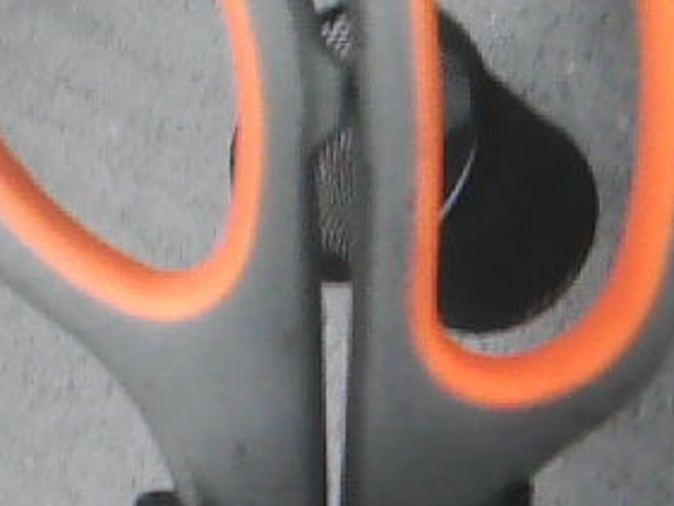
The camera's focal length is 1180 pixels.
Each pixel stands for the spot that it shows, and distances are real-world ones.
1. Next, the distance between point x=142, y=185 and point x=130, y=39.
75 mm
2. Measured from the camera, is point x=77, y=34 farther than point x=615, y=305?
yes
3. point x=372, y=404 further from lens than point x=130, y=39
no
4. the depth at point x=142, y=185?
524 mm
